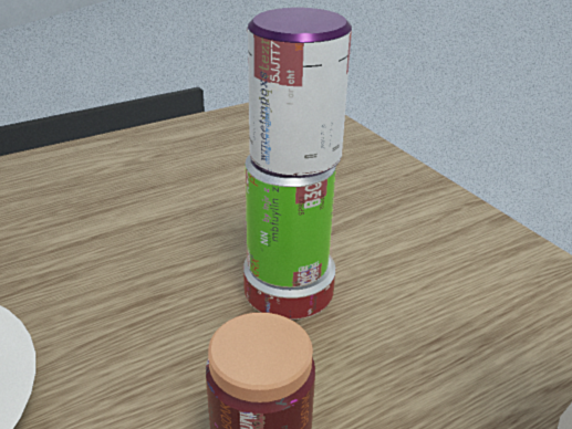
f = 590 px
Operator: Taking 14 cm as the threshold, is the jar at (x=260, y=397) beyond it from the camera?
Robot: Yes.
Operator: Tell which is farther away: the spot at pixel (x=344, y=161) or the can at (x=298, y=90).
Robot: The spot at pixel (x=344, y=161).
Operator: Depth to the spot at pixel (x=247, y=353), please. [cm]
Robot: 36.5 cm.
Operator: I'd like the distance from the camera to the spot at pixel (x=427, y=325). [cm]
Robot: 53.1 cm.
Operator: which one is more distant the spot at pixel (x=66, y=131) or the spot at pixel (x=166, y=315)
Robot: The spot at pixel (x=66, y=131).
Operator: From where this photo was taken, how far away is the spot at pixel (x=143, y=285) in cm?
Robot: 56.8 cm.
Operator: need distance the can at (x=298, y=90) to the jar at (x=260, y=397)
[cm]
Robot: 20.6 cm.
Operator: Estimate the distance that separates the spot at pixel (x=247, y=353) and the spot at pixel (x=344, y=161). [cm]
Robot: 45.6 cm.
